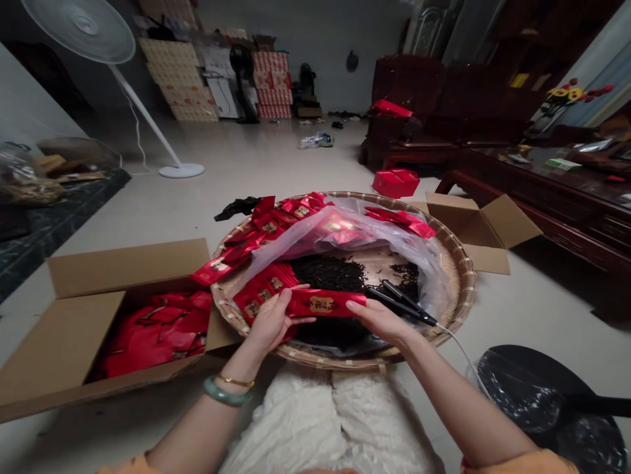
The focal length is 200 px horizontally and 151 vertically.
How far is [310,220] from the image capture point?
1.393 ft

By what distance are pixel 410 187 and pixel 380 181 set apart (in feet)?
0.82

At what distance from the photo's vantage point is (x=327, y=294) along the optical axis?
355 mm

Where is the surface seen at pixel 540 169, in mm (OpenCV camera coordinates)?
(2569, -1024, 2027)

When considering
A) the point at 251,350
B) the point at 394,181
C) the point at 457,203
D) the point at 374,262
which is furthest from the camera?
the point at 394,181

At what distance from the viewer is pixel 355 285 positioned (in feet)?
1.62

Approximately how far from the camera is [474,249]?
0.72 m

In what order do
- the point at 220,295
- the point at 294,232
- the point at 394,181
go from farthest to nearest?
1. the point at 394,181
2. the point at 220,295
3. the point at 294,232

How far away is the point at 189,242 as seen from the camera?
690 millimetres

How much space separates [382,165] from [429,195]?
2.871ft

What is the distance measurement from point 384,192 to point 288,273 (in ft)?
4.73

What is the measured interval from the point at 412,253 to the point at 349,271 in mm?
165

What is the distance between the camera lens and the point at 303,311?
1.217 ft

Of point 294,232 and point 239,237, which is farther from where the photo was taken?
point 239,237

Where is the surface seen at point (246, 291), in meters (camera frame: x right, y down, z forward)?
(-0.162, 0.171, 0.517)

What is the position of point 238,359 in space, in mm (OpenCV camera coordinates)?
(-106, 227, 304)

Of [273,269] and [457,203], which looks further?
[457,203]

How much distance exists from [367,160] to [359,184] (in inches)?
21.53

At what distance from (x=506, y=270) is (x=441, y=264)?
0.40 meters

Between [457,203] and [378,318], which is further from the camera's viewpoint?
[457,203]

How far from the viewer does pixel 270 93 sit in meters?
3.80

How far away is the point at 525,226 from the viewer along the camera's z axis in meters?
0.74

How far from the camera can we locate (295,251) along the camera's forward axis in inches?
20.41
